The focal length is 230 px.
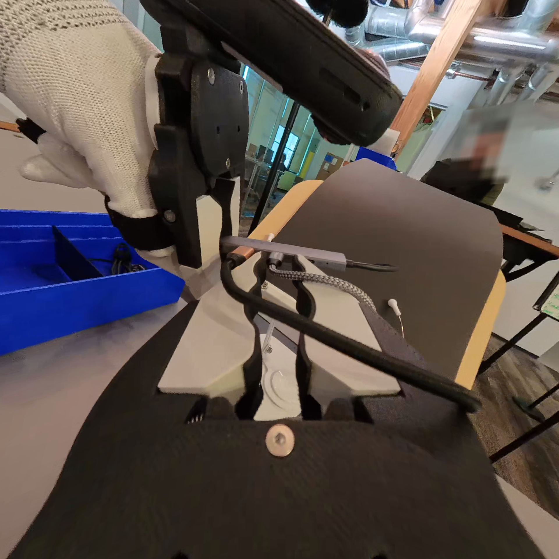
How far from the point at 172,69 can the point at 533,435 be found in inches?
75.37

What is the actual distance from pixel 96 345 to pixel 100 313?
46 millimetres

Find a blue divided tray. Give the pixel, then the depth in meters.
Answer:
(75, 290), 0.298 meters

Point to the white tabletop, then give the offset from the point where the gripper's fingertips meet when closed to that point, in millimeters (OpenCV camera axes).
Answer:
(60,393), offset (-258, 149, 124)

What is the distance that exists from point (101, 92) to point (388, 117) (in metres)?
0.12

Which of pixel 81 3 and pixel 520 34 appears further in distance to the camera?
pixel 520 34

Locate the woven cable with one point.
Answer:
(332, 284)

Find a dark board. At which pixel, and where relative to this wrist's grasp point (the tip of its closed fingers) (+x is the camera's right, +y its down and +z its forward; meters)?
(408, 242), offset (0.195, -0.041, 0.202)

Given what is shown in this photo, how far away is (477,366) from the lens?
10.88 inches

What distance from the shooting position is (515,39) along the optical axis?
186.4 cm

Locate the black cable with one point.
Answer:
(332, 335)

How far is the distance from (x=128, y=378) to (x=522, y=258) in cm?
167.1

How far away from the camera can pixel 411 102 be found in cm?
208.7

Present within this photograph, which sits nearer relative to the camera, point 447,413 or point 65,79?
point 447,413

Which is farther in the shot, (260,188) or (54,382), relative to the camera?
(260,188)

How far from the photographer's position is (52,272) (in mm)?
421

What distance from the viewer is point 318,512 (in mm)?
40

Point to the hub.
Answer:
[290,248]

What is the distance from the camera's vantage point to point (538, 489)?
1.41 m

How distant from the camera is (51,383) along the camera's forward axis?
0.923ft

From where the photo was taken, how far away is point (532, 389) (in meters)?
2.57

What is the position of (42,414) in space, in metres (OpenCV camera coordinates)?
(-0.256, 0.146, 0.254)

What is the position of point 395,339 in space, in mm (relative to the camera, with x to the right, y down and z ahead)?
(39, 20, 79)
